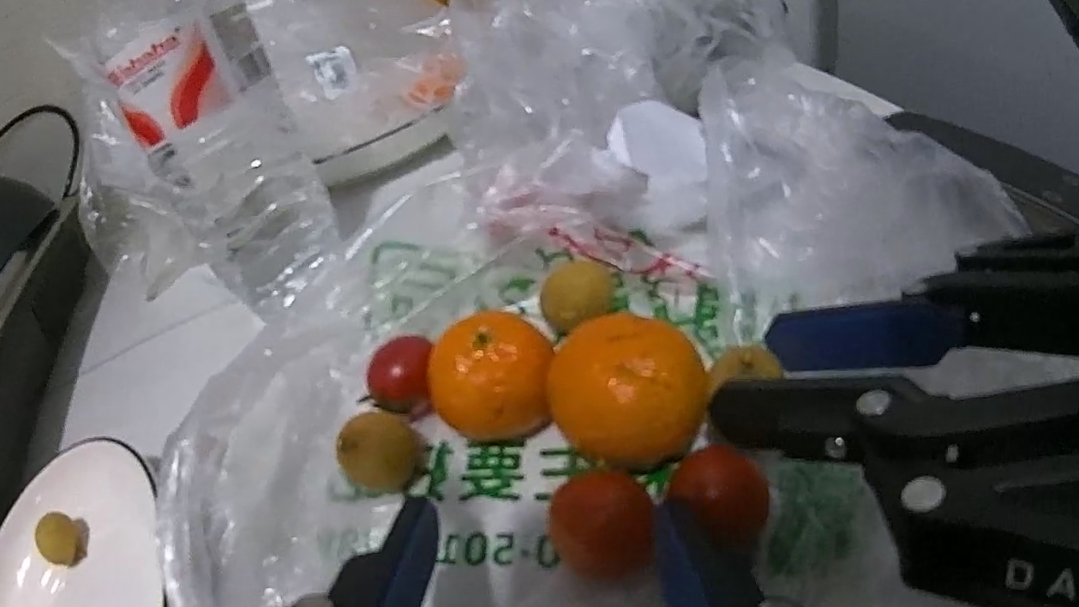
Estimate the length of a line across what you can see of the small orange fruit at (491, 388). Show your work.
Actual span ≈ 3.9 cm
Opposite edges: (491, 311), (491, 441)
Span in pixels = 441 − 311 = 130 px
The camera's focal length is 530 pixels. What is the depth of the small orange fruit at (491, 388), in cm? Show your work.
Distance from the camera = focal length × actual span / span in pixels = 530 × 3.9 / 130 = 15.9 cm
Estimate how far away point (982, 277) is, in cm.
9.7
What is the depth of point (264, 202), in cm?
19.5
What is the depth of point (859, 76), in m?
0.42
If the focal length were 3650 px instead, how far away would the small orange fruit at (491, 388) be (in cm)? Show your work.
Distance from the camera = focal length × actual span / span in pixels = 3650 × 3.9 / 130 = 109.5 cm
